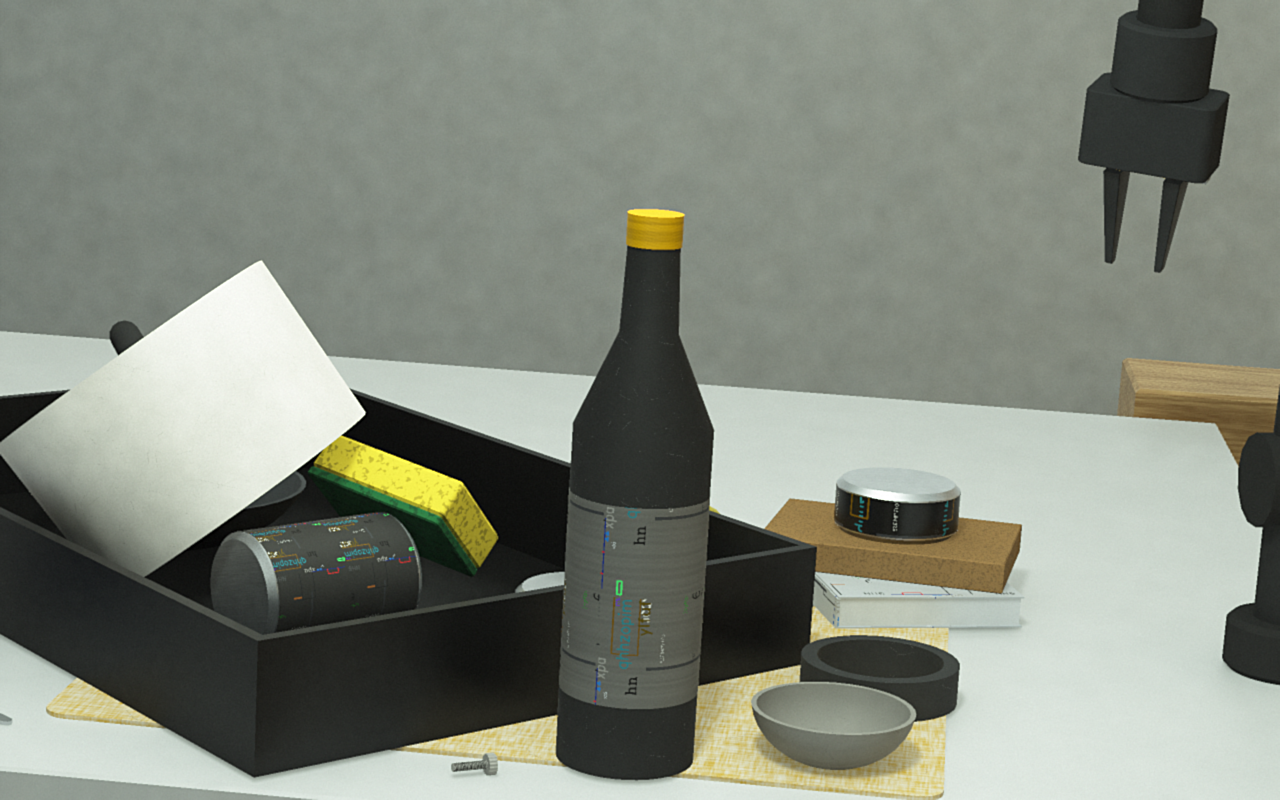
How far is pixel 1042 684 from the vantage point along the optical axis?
1630mm

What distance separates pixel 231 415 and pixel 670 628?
32.0cm

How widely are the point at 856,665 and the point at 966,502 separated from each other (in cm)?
50.2

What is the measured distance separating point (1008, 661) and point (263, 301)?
0.52 meters

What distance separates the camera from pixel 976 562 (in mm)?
1739

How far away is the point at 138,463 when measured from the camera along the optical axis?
5.069 feet

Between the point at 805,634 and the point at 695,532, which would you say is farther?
the point at 805,634

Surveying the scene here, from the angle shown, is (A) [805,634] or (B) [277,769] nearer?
(B) [277,769]

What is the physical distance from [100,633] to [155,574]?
0.24 m

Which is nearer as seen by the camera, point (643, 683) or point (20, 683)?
point (643, 683)

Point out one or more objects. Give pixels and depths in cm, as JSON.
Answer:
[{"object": "bolt", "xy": [483, 764], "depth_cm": 141.0}, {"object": "can", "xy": [316, 573], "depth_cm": 156.5}]

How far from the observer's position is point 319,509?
6.329 feet

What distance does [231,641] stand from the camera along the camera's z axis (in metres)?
1.39

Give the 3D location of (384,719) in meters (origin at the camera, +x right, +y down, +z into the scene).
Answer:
(-0.139, 0.174, 1.430)

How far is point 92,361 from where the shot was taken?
2.44 metres

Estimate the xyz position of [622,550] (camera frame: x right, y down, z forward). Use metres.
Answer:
(-0.009, 0.079, 1.386)

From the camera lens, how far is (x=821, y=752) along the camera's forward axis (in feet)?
4.67

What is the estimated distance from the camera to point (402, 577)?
1.60 metres
